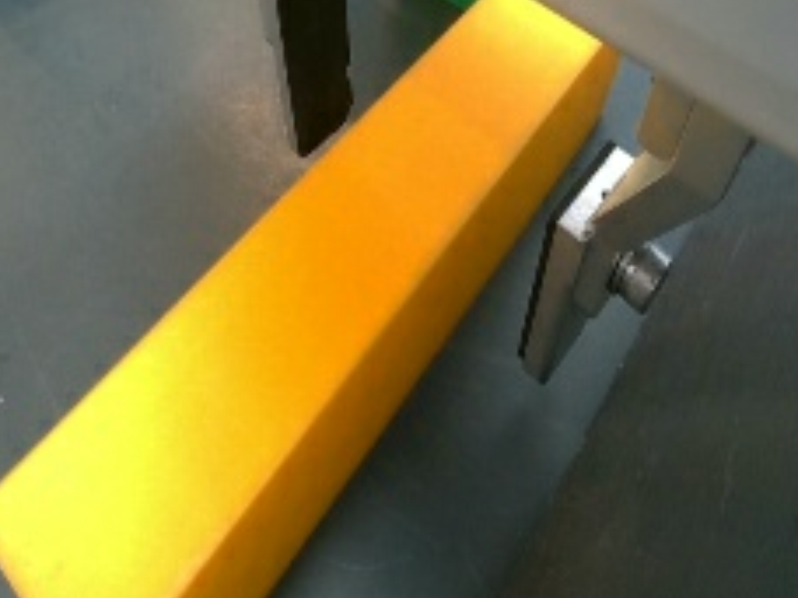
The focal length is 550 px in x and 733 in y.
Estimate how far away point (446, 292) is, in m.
0.139
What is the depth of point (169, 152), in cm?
19.0
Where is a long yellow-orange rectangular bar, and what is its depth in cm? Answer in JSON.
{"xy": [141, 536], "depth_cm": 9.6}
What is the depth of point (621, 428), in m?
0.130
